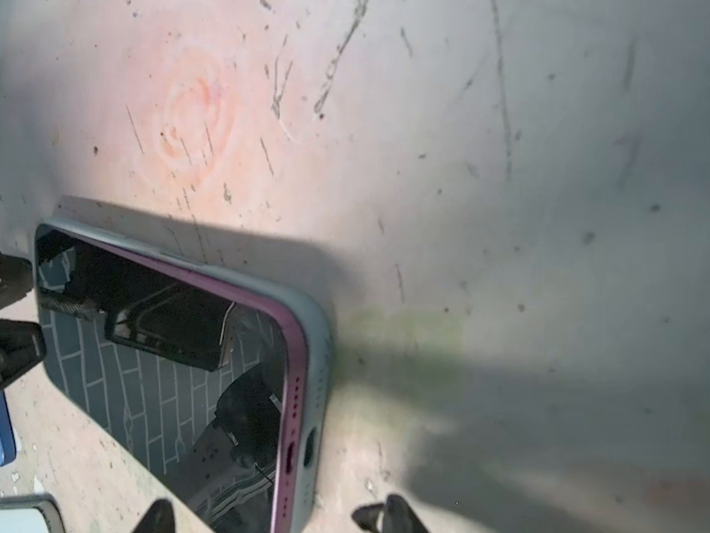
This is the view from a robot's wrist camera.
What distance separates the pale grey-blue phone case located at x=316, y=379 from the camera? (Unit: centimetres)
10.9 centimeters.
Measure the spot at x=386, y=468 to the pale grey-blue phone case located at x=316, y=379, straight line. (Unit: centimetres)
2.7 centimeters.
The spot at x=472, y=341 closer than 14 centimeters to the lens? Yes or no?
Yes.
what depth is the spot at x=402, y=124 at
(Unit: centimetres)
9.9 centimeters.
Estimate depth: the spot at x=483, y=230. (Unit: centimetres)
9.4 centimeters.
What's the front-to-back distance from the spot at x=386, y=468 to the spot at x=33, y=458, relative to the camera? (Unit: centimetres)
11.0 centimeters.
